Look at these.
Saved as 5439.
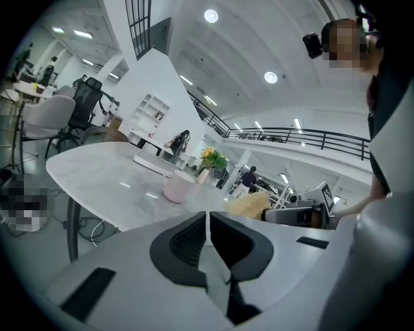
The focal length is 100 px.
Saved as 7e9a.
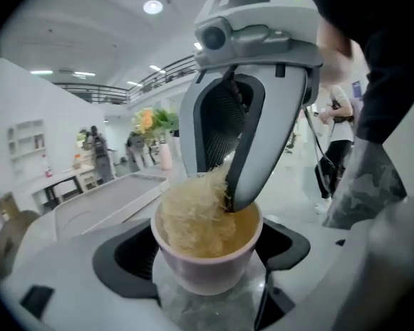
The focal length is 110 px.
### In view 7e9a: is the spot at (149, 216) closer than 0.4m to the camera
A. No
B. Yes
B

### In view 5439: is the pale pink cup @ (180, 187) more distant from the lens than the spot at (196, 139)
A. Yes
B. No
B

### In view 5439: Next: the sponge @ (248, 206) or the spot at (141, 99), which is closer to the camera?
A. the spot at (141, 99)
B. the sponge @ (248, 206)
B

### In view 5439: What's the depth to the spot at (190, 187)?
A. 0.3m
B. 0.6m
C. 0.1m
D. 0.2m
A

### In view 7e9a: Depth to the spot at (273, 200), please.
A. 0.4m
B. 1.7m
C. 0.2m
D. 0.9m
C

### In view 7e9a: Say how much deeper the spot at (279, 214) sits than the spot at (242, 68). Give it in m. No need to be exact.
0.1m.

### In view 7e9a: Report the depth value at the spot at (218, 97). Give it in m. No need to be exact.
0.1m.

